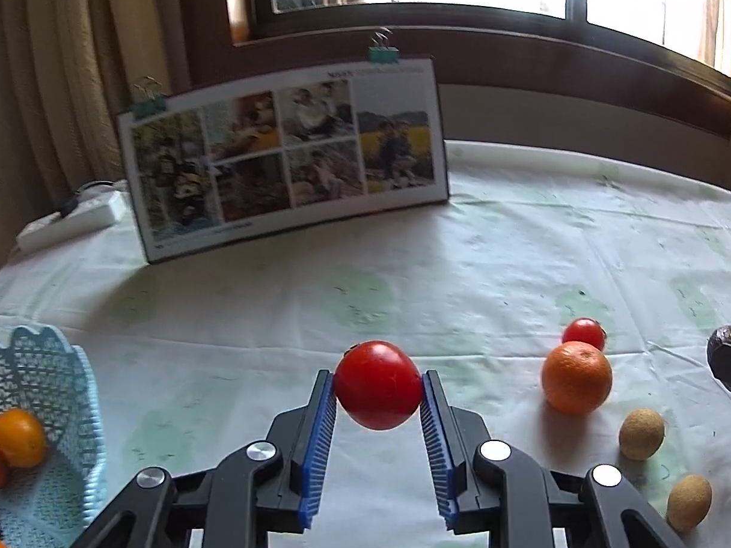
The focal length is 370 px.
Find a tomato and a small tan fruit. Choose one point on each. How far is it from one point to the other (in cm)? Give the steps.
Tomato: at (377, 380), depth: about 10.8 cm
Small tan fruit: at (644, 428), depth: about 13.6 cm
Gap across the image: about 13.7 cm
Depth gap = 13.6 - 10.8 = 2.8 cm
Straight-line distance = sqrt(gap across the image^2 + depth gap^2) = sqrt(13.7^2 + 2.8^2) = 14.0 cm
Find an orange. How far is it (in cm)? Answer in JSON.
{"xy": [577, 372], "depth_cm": 15.8}
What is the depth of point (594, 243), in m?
0.29
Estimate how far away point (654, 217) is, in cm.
32.5
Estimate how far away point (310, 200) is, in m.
0.32
